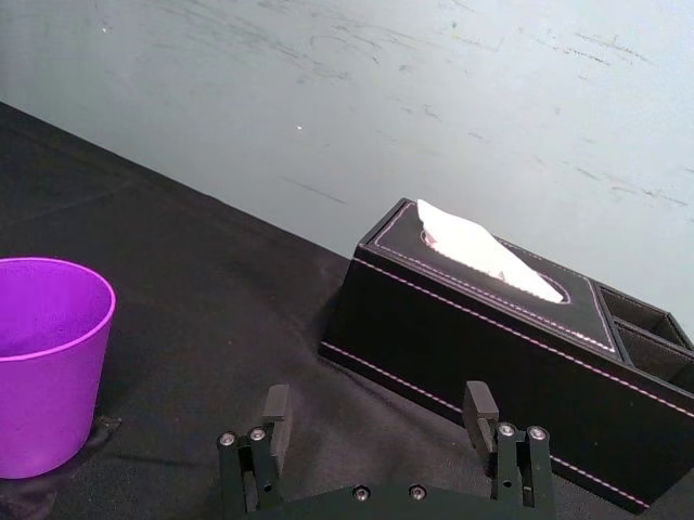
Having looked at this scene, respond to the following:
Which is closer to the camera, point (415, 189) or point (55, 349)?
point (55, 349)

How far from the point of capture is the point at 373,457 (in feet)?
0.826

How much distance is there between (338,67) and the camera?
62.6 centimetres

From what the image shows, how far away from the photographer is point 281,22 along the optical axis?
0.630 m

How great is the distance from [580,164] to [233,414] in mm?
540

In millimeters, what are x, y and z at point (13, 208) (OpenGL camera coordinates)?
(-277, 48, -347)

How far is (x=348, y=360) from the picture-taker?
1.002ft

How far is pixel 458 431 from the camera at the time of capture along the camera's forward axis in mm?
289

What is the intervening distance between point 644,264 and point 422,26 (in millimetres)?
448

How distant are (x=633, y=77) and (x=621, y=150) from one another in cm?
8.6

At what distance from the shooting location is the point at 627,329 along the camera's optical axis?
0.291 meters

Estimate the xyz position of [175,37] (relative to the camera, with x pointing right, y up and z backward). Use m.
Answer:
(-0.290, 0.378, -0.696)

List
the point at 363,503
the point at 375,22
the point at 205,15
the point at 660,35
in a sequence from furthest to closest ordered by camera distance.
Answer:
1. the point at 205,15
2. the point at 375,22
3. the point at 660,35
4. the point at 363,503

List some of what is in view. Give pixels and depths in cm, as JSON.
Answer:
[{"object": "purple cup", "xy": [49, 364], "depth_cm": 15.0}]

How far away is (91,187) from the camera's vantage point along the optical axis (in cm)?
41.3

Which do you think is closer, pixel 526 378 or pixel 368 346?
pixel 526 378

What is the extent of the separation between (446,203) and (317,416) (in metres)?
0.457

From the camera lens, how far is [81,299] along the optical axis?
19.6 cm
